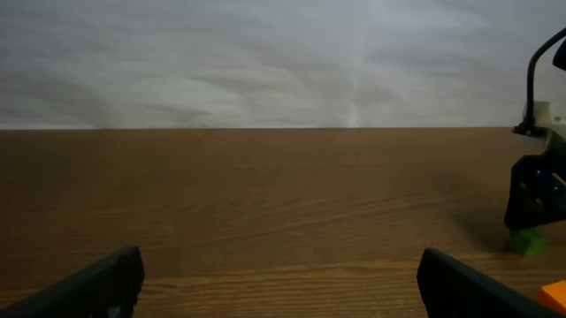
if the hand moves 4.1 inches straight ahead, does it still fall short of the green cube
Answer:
Yes.
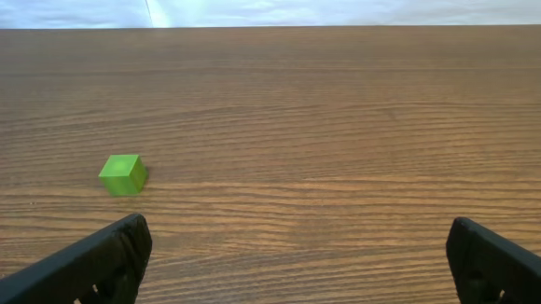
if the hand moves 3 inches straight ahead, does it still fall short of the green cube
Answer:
Yes.
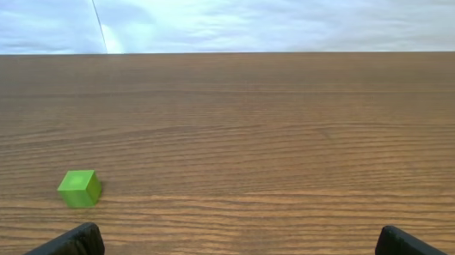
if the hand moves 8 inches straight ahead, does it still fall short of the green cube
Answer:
No.
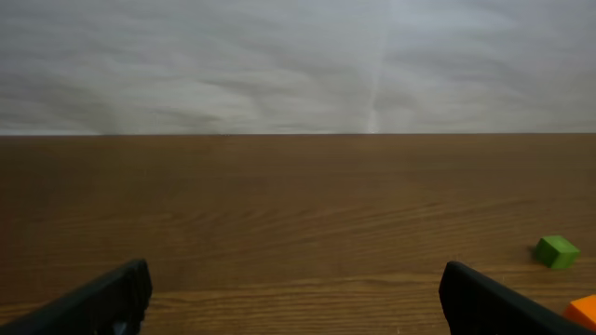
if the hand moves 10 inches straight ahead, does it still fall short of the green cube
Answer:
No.
